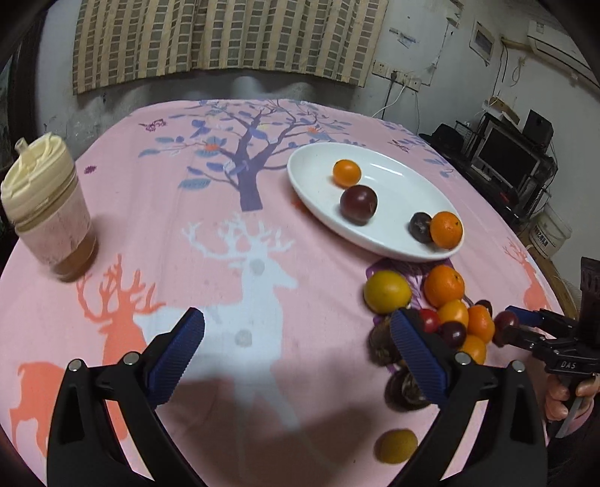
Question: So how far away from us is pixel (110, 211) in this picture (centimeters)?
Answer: 20.4 cm

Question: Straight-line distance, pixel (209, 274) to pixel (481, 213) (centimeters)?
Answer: 51.3 cm

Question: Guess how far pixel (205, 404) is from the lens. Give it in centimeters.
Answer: 11.4 cm

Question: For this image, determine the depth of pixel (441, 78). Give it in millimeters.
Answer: 928 mm

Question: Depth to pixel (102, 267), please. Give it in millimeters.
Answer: 159 mm

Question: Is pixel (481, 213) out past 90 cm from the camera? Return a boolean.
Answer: False

